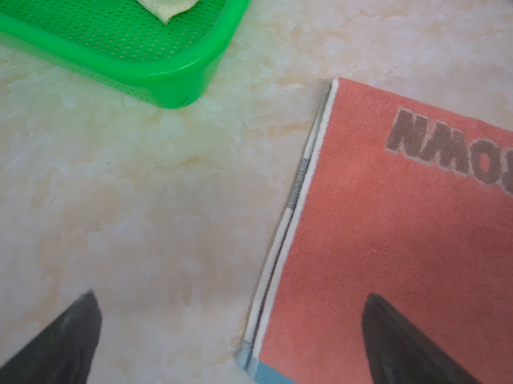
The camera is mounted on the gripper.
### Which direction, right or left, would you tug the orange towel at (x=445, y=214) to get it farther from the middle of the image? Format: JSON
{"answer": "right"}

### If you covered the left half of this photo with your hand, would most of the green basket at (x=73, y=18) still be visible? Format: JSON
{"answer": "no"}

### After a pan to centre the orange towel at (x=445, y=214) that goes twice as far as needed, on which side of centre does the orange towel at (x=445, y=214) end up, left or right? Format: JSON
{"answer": "left"}

